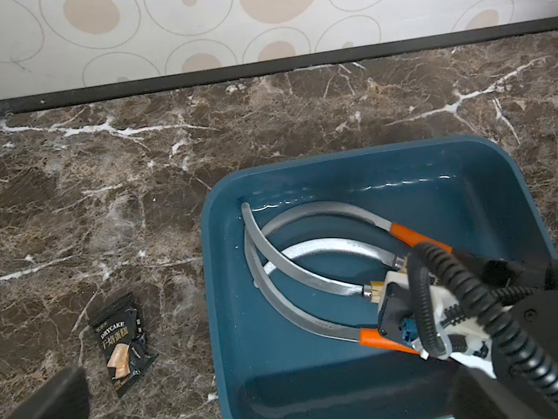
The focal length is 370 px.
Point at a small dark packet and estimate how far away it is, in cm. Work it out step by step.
Position in the image: (119, 328)
Endpoints: (110, 305), (138, 378)
Size in pixels = sqrt((138 - 110)^2 + (378 - 305)^2) = 78 px
Real size: about 7.5 cm
Depth = focal length * real size / size in pixels = 370 * 7.5 / 78 = 35.6 cm
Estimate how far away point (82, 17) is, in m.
0.43
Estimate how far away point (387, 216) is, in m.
0.45
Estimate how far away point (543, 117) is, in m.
0.52
